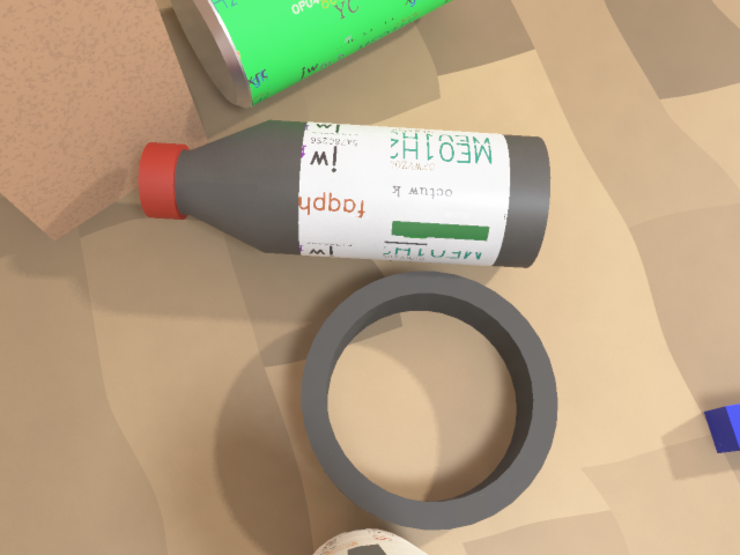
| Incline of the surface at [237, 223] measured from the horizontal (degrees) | 69 deg |
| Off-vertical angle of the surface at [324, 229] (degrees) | 30 deg |
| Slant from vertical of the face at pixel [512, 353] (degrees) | 0 deg |
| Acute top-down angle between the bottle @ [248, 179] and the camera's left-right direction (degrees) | 3 deg |
